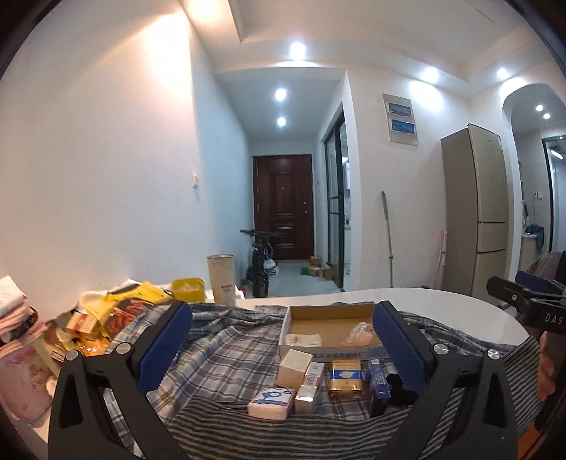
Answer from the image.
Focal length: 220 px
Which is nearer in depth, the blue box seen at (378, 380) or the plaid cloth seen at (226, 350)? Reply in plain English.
Between the blue box seen at (378, 380) and the plaid cloth seen at (226, 350), the one more in the foreground is the blue box.
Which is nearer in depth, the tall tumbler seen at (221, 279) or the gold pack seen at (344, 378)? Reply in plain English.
Between the tall tumbler seen at (221, 279) and the gold pack seen at (344, 378), the one more in the foreground is the gold pack.
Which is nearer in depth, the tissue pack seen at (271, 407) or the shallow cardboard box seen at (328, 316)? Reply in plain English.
Between the tissue pack seen at (271, 407) and the shallow cardboard box seen at (328, 316), the one more in the foreground is the tissue pack.
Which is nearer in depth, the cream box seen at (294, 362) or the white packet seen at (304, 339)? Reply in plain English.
Between the cream box seen at (294, 362) and the white packet seen at (304, 339), the one more in the foreground is the cream box.
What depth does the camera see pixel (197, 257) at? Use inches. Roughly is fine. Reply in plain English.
The camera is separated from pixel (197, 257) by 58 in.
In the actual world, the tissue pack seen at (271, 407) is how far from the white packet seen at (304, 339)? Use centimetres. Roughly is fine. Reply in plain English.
distance from the tissue pack seen at (271, 407) to the white packet seen at (304, 339) is roughly 21 cm
